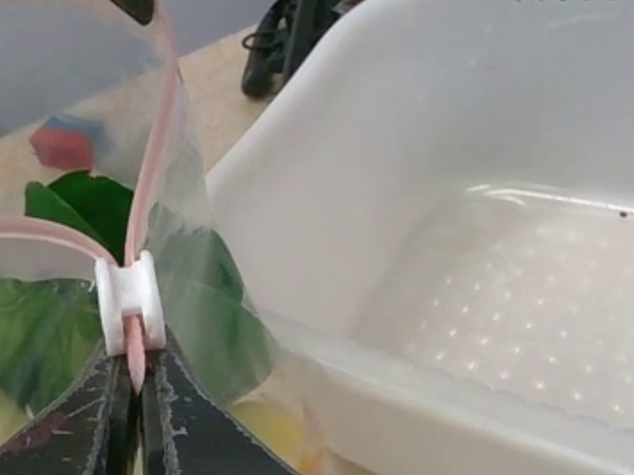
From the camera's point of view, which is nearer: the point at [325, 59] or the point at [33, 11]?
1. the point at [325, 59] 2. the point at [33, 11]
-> 2
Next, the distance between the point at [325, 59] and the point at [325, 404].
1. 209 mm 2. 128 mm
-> 1
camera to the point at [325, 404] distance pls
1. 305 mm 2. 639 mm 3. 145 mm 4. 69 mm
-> 1
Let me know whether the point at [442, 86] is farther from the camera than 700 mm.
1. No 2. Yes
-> 1
